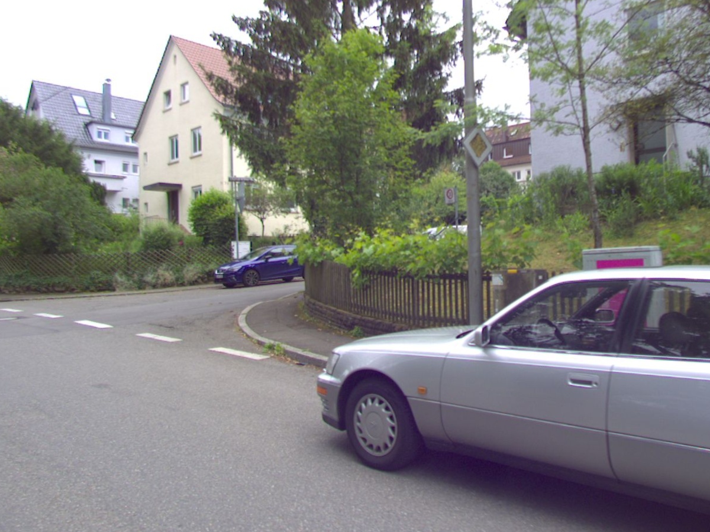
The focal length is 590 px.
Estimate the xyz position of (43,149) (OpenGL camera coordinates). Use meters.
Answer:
(-16.83, 6.24, -33.86)

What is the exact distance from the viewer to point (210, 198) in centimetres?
2620

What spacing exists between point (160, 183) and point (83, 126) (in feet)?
63.0

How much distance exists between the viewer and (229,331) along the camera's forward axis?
1148 centimetres

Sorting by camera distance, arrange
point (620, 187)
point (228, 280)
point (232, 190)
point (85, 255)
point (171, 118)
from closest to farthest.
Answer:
point (620, 187) → point (228, 280) → point (85, 255) → point (232, 190) → point (171, 118)

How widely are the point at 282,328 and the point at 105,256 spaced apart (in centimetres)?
1460

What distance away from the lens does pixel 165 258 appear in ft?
77.6

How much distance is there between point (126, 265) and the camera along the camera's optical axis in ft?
76.4

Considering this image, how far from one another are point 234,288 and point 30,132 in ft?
64.5

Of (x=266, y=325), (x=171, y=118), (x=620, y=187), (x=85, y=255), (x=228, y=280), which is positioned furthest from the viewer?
(x=171, y=118)

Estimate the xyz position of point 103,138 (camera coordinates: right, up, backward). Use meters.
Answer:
(-19.85, 9.93, -48.94)

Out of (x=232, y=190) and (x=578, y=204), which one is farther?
(x=232, y=190)

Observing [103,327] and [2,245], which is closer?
[103,327]

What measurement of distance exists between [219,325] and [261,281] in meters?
9.58

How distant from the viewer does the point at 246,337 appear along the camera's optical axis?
10.6m

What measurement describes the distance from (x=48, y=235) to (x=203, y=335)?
14967 millimetres

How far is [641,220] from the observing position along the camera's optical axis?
11.8 meters

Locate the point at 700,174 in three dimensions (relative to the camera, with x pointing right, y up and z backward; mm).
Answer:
(7785, 1997, -12547)

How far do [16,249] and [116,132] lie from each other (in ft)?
90.4

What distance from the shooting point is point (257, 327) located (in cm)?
1149

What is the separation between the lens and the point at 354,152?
11.7 m

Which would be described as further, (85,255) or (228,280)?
(85,255)

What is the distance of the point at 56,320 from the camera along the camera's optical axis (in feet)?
46.6
